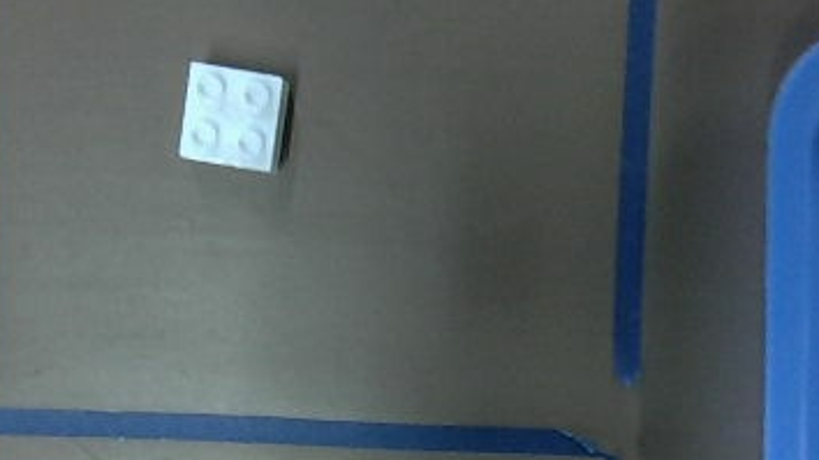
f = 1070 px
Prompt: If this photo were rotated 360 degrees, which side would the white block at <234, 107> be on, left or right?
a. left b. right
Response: a

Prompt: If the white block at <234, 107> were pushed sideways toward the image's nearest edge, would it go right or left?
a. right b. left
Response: b

